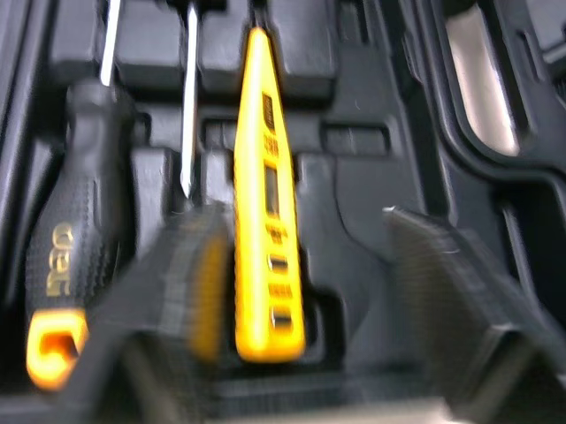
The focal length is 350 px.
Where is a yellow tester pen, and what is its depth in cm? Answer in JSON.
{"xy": [270, 326], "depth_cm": 9.4}
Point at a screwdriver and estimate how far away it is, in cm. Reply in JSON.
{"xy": [81, 242], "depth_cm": 9.1}
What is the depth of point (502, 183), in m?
0.123
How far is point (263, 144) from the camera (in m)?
0.112
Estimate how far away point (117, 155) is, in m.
0.107
